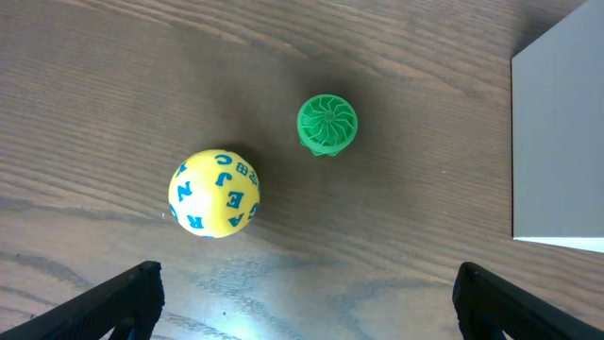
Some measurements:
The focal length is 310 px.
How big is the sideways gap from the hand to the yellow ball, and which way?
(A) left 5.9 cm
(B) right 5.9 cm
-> A
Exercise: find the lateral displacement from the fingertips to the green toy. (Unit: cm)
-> right 2.0 cm
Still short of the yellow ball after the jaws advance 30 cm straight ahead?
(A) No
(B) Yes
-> A
